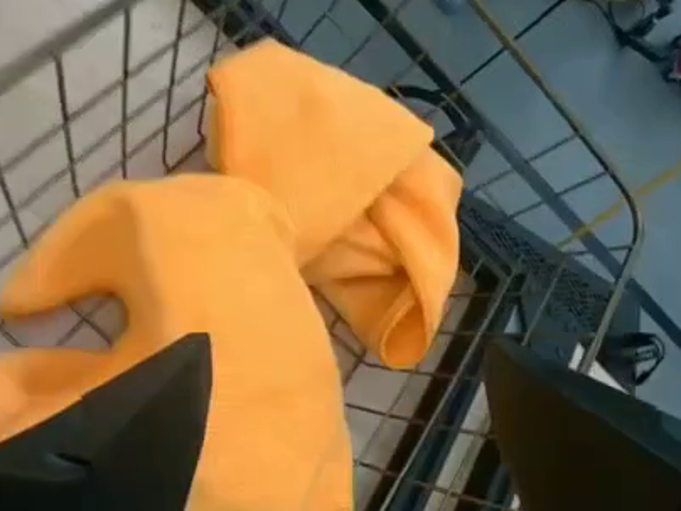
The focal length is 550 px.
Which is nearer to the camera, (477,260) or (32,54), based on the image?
(32,54)

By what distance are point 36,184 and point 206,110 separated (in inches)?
3.94

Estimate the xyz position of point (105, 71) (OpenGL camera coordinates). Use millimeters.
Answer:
(-124, 97, -279)

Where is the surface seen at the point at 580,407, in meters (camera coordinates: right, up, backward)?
(0.033, -0.021, -0.078)

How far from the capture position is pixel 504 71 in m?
1.833

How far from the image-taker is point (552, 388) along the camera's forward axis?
0.085 m

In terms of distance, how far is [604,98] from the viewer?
6.888ft

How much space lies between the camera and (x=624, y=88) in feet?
7.191

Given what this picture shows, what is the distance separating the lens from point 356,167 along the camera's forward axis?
255mm

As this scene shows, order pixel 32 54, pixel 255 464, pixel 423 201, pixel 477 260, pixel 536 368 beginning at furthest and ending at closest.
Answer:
pixel 477 260 → pixel 423 201 → pixel 255 464 → pixel 32 54 → pixel 536 368

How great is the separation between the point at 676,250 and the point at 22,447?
7.851 feet

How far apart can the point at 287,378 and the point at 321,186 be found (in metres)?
0.089

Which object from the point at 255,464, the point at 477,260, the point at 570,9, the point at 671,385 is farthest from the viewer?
the point at 570,9

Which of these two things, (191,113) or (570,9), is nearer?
(191,113)

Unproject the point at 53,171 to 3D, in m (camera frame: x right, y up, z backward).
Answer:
(-0.139, 0.041, -0.254)

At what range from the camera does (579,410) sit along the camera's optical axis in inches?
3.07

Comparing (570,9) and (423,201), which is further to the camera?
(570,9)

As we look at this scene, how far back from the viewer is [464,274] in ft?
1.185

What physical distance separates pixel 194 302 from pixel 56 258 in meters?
0.062

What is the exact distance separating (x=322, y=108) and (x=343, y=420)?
0.447ft

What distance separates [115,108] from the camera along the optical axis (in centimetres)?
27.7

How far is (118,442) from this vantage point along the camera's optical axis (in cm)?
6.3

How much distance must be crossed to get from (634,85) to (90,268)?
2481 millimetres
